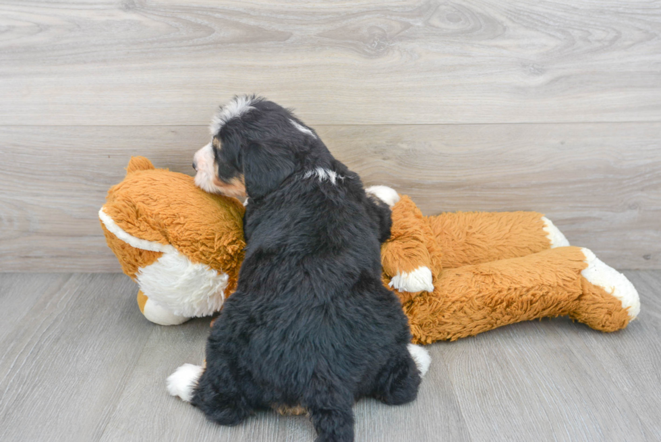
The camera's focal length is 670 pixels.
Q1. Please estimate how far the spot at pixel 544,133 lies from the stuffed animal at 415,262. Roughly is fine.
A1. around 28 cm

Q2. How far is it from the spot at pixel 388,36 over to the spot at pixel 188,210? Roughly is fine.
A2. around 33 cm

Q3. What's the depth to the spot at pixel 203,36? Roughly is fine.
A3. around 82 cm

